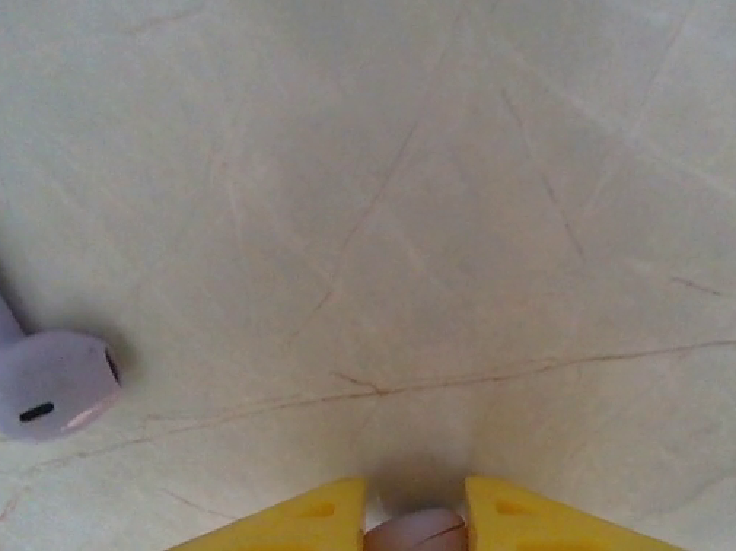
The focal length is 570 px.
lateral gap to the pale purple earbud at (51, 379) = Left 1.9 inches
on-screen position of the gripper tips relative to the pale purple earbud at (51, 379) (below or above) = Below
